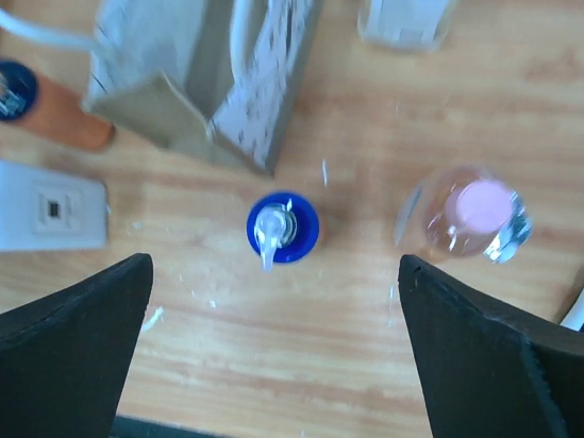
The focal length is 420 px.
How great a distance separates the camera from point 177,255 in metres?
0.461

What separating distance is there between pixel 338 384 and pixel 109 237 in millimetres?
302

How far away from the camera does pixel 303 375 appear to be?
43.7cm

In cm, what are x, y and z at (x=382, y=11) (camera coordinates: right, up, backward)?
(8.1, 18.6, -36.4)

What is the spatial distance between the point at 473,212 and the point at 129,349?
18.8cm

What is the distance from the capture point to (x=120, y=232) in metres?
0.471

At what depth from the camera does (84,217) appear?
43.0 cm

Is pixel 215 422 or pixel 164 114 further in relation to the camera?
pixel 215 422

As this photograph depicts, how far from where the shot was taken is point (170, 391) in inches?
17.90

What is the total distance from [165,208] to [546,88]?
0.425 metres

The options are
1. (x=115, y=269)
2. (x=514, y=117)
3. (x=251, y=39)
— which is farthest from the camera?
(x=514, y=117)

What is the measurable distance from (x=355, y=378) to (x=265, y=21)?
1.144ft

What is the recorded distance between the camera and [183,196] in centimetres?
46.3

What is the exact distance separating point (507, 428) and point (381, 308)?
1.187 ft

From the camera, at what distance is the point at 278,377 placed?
1.445ft

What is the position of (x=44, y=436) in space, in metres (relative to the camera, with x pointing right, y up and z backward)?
(-0.052, -0.045, -0.086)

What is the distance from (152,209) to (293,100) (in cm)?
19.9

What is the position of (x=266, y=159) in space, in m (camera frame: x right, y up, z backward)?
(-0.027, 0.064, -0.446)

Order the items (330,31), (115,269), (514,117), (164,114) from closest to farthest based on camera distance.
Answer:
(115,269) → (164,114) → (514,117) → (330,31)

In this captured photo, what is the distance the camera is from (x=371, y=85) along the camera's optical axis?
1.451ft

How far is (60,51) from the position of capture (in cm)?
49.1

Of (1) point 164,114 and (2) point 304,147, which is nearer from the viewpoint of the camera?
(1) point 164,114

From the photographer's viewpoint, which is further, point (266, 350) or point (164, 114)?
point (266, 350)
